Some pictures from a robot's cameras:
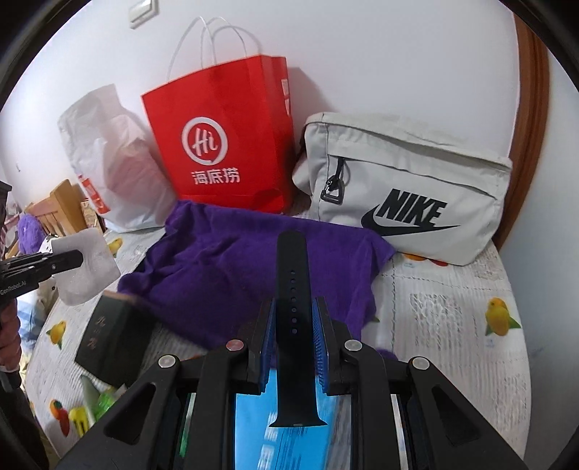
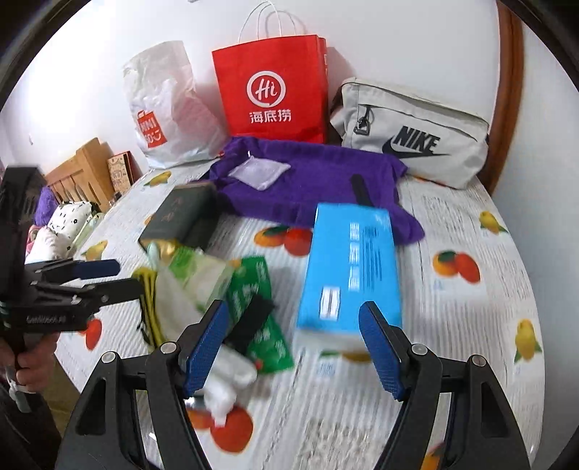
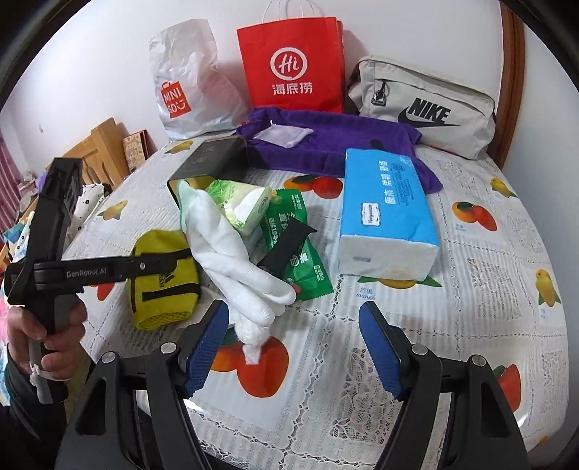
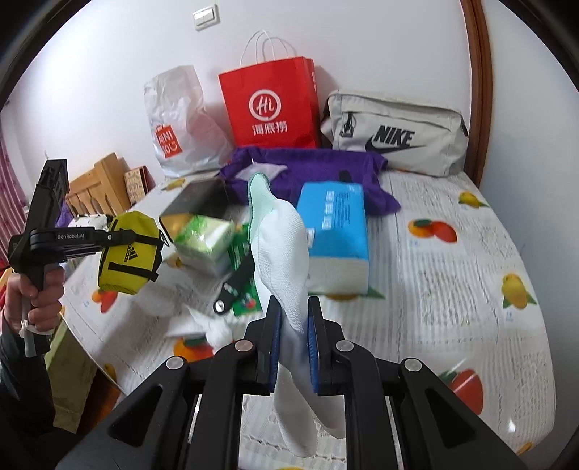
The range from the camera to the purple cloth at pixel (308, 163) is 51cm.
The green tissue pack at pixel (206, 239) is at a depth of 25cm.
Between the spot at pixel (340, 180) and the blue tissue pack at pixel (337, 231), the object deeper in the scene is the spot at pixel (340, 180).
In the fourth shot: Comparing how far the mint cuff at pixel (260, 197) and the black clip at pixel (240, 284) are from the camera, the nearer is the mint cuff.
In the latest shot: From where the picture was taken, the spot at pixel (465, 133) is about 41cm away.
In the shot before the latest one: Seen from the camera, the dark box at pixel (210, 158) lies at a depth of 27cm.
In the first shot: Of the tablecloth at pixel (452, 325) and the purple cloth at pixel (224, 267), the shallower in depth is the tablecloth.
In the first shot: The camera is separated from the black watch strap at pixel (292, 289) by 13cm.
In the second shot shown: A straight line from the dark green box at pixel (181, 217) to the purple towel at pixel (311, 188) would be 22cm long.
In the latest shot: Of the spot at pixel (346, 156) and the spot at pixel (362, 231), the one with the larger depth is the spot at pixel (346, 156).
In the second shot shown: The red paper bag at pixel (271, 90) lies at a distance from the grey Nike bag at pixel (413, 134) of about 30cm.
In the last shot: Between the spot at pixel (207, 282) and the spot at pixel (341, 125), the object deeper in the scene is the spot at pixel (341, 125).
